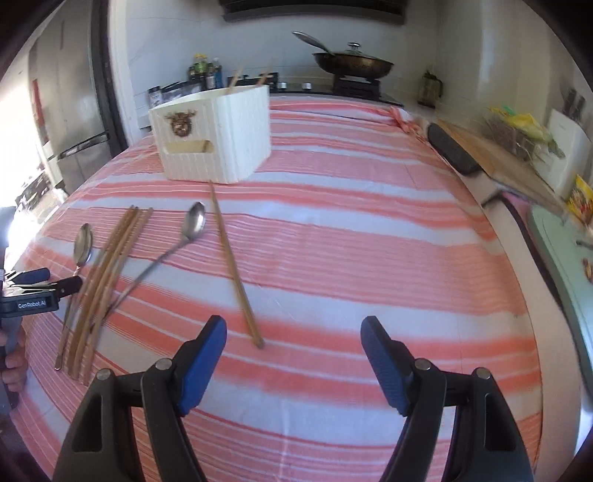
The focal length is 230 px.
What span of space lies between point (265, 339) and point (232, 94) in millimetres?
255

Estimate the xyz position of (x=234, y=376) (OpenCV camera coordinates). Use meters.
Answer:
(-0.038, 0.079, 0.132)

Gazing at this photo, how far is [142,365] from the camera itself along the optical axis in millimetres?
129

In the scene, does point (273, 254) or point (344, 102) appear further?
point (344, 102)

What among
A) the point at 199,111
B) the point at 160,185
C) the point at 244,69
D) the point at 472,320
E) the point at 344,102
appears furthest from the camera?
the point at 244,69

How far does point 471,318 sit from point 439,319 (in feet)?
0.120

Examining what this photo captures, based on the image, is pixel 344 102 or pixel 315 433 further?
pixel 344 102

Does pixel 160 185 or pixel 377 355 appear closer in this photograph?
pixel 377 355

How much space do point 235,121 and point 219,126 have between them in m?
0.020

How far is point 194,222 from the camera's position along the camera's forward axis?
0.689 feet

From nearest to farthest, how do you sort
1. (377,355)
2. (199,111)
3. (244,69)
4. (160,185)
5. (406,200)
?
(377,355) < (199,111) < (406,200) < (160,185) < (244,69)

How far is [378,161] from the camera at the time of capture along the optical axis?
13.15 inches

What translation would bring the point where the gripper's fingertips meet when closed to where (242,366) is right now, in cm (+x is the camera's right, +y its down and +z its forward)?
(-3.4, 3.7, 0.7)

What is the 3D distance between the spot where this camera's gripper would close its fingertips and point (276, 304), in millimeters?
43

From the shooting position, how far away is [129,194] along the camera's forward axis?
0.296 meters

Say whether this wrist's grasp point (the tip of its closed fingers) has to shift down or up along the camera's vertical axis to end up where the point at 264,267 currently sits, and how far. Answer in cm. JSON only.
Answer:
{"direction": "up", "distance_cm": 2.7}

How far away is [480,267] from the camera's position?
178mm

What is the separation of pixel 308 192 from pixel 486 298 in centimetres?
23.2

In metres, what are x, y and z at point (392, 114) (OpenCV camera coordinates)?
(0.275, -0.388, 0.492)

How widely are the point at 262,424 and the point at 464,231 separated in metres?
0.277

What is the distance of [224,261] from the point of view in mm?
199

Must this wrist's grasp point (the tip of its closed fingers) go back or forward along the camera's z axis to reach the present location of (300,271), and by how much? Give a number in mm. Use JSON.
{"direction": "forward", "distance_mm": 62}

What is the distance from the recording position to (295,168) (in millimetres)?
314

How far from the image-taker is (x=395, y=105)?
0.562m

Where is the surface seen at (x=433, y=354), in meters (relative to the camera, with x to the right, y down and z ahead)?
(0.104, 0.073, 0.133)

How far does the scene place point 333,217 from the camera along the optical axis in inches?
9.36

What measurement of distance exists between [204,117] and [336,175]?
7.51 inches
